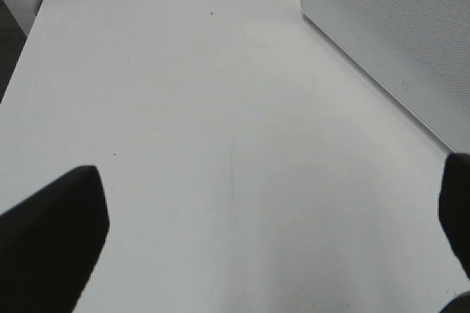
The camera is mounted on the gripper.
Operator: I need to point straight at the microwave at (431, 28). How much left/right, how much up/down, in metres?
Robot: Right: 0.136 m; up: 0.011 m
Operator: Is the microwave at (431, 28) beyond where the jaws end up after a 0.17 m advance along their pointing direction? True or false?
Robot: True
